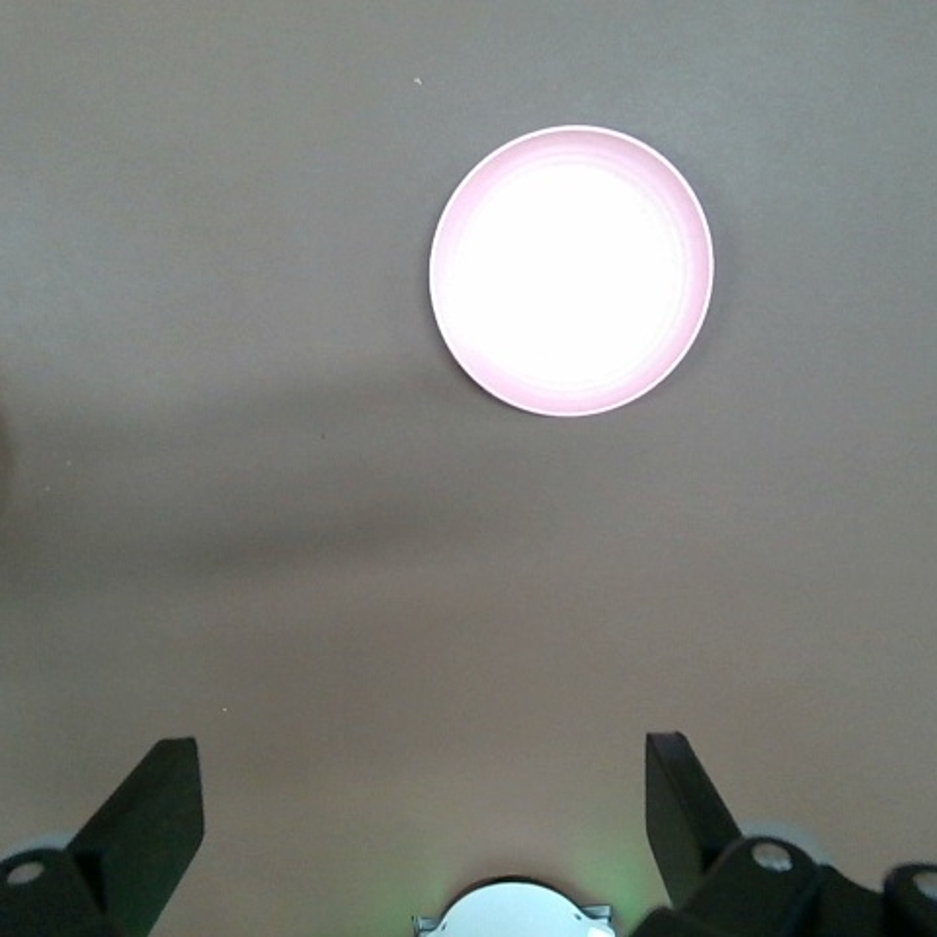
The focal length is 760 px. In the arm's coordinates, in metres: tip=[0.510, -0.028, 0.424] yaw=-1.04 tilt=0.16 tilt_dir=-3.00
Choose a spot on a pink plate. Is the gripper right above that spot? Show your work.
Pink plate: at (570, 258)
Going straight down, the gripper lands at: (486, 407)
Error right in the picture ≈ 0.060 m
Error up in the picture ≈ 0.108 m
Picture right, in the arm's axes = (cos(yaw), sin(yaw)) = (cos(-1.04), sin(-1.04)) = (0.506, -0.862)
Picture up, in the arm's axes = (-sin(yaw), cos(yaw)) = (0.862, 0.506)
Move = error right × picture right + error up × picture up = 0.060 × (0.506, -0.862) + 0.108 × (0.862, 0.506) = (0.123, 0.003) m
Goal = tip + move = (0.510, -0.028) + (0.123, 0.003) = (0.633, -0.025) m
Length of the move = √(0.123² + 0.003²) = 0.123 m
Lined up (within 0.02 m)? 0.123 ≥ 0.02, so no
